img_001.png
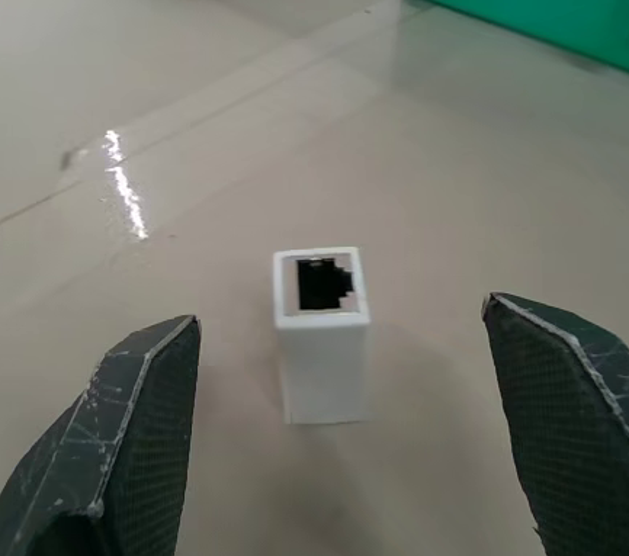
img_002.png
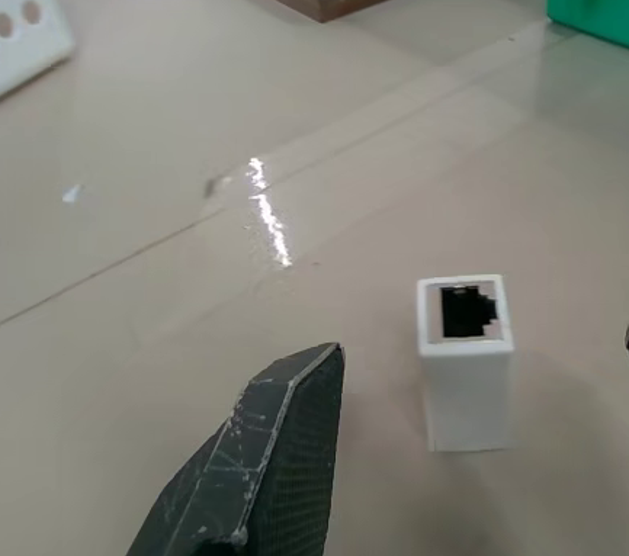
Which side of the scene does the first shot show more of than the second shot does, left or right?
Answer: right
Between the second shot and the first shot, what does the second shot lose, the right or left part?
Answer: right
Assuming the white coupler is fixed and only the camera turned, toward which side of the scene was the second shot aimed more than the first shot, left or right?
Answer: left
